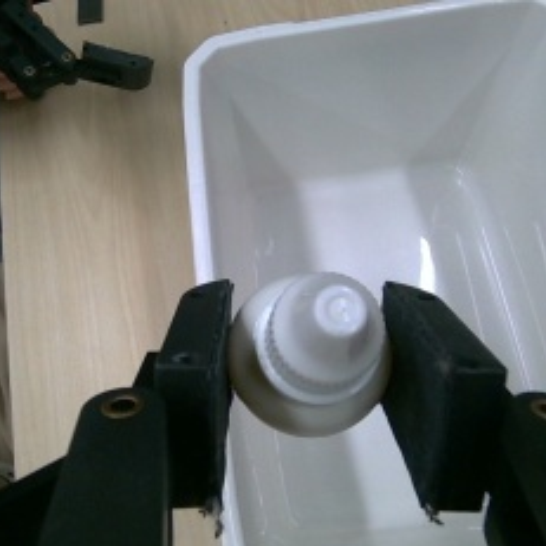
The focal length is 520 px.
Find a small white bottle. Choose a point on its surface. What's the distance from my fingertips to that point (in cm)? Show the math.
Where the fingertips would meet: pixel (295, 313), depth ≈ 11.2 cm
Small white bottle: pixel (310, 353), depth ≈ 8.3 cm
Forward = object depth - fingertip depth = 8.3 - 11.2 = -2.9 cm
Right of the fingertips ≈ 0.0 cm
Down from the fingertips ≈ 0.5 cm
Total distance = √(forward² + right² + down²) = √((-2.9)² + 0.0² + 0.5²) = 2.9 cm
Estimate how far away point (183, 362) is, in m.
0.075
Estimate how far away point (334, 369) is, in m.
0.084
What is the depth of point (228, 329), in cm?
9.4
